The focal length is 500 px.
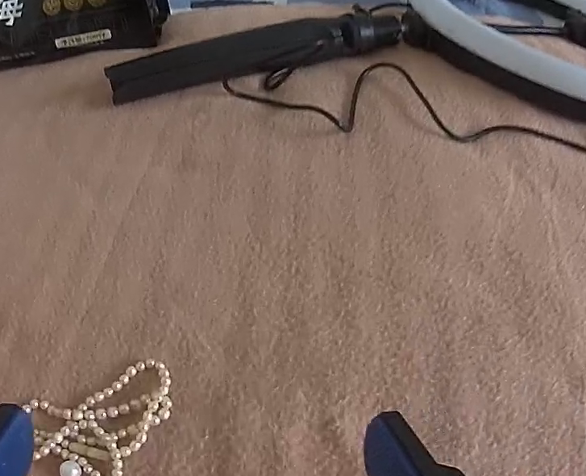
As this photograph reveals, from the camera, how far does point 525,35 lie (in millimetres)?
372

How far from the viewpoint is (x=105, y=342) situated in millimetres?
202

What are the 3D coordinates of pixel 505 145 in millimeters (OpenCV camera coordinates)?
(133, -57, 283)

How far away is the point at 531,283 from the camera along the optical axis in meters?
0.220

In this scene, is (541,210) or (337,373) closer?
(337,373)

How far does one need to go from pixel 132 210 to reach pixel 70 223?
36mm

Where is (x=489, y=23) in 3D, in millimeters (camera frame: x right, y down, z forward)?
(179, -185, 382)

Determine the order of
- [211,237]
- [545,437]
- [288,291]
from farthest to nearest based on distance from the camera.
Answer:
[211,237] > [288,291] > [545,437]

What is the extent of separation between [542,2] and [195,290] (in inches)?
18.26

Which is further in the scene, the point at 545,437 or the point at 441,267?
the point at 441,267

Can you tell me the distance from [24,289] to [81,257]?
0.034 meters

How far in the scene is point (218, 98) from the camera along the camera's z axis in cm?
31.3

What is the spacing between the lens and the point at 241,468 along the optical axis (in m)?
0.169

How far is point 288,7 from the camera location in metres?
0.392

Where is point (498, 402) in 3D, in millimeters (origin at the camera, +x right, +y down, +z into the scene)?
(87, 64, 183)

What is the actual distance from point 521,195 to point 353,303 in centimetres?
12.3

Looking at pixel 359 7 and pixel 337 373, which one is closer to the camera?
pixel 337 373

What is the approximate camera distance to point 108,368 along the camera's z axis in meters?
0.194

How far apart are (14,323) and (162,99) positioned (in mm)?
178

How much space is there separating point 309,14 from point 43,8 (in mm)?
216

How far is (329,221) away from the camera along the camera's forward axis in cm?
24.5

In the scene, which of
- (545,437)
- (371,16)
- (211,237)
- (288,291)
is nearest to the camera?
(545,437)

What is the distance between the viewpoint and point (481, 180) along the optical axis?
26.3 centimetres
